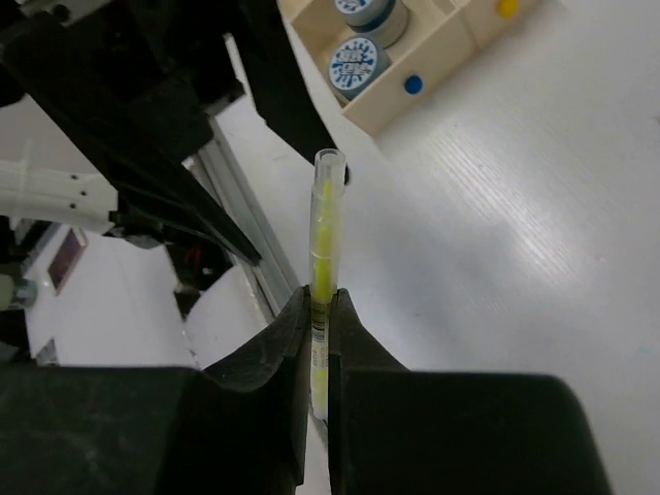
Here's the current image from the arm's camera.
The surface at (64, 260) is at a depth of 33.3 in.
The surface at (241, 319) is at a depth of 21.7 in.
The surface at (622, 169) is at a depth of 13.7 in.
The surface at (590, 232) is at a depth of 13.9 in.
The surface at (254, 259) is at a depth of 7.4 in.
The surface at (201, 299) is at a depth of 23.6 in.
